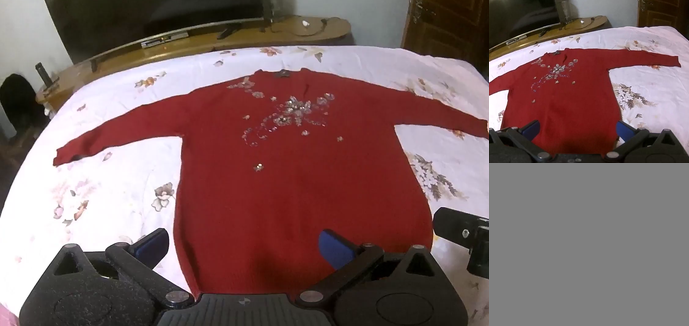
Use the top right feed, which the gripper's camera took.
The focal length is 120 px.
Calculate the distance from the point at (x=644, y=16) to the point at (x=595, y=108). (in mm)
=> Looks like 1399 mm.
Estimate the distance from the camera to the point at (x=608, y=85). (in mm)
=> The depth is 410 mm.
How much distance separates the camera from the point at (x=644, y=16), in mm?
=> 1172 mm or so.
Depth of the point at (x=580, y=40) from the viewer, in mm?
=> 677 mm, roughly.
Taking depth into account, what's the distance between the point at (x=580, y=40) and the point at (x=596, y=2), in mm?
=> Just about 850 mm.
Between the point at (x=595, y=108) and the point at (x=489, y=25), which is nearer the lens?
=> The point at (x=595, y=108), by the look of it.
What's the depth of the point at (x=596, y=2) in this frame, in mm?
=> Maybe 1156 mm.
